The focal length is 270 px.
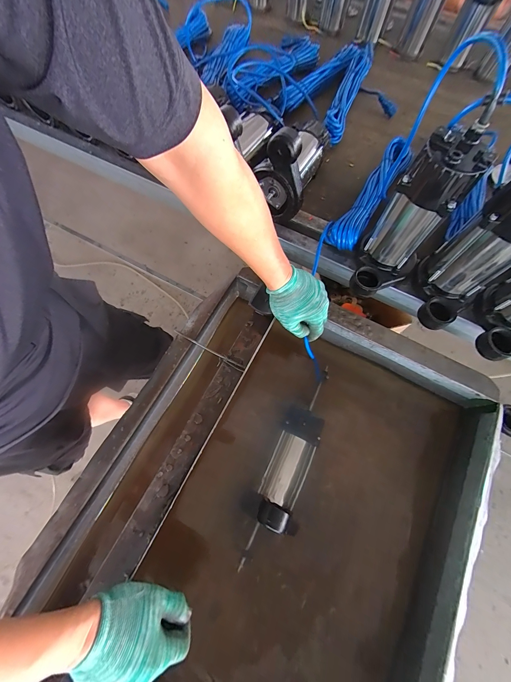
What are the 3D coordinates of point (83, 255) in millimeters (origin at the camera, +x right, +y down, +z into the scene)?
(-947, -471, 1459)

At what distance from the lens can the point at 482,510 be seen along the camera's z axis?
0.429m

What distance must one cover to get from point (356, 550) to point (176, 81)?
2.338 ft

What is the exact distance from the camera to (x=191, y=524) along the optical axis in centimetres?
54.9

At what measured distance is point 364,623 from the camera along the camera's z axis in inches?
17.65

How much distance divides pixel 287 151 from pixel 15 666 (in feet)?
2.363

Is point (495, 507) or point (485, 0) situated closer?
point (485, 0)

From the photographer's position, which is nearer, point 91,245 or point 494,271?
point 494,271

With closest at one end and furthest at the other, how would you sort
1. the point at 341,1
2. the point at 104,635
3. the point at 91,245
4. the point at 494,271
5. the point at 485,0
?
the point at 104,635 → the point at 494,271 → the point at 485,0 → the point at 341,1 → the point at 91,245

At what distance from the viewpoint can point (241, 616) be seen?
0.476 metres

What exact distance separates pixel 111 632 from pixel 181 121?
0.524 meters

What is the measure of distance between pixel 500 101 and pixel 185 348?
1.856 ft

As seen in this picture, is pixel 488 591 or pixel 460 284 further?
pixel 488 591

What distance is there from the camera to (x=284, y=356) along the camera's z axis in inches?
27.51

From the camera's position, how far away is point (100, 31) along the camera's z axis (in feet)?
0.553

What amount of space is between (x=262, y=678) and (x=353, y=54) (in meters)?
1.468

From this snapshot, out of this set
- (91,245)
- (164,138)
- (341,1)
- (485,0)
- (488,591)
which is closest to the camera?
(164,138)

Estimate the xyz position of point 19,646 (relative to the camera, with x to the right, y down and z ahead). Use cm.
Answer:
(-21.9, 28.3, 24.6)

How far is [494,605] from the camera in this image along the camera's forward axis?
3.395 ft

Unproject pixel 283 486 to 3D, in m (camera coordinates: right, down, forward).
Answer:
(0.055, 0.291, 0.530)

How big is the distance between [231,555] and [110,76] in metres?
0.679

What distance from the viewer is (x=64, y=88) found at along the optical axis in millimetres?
175

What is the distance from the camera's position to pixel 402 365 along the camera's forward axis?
540mm
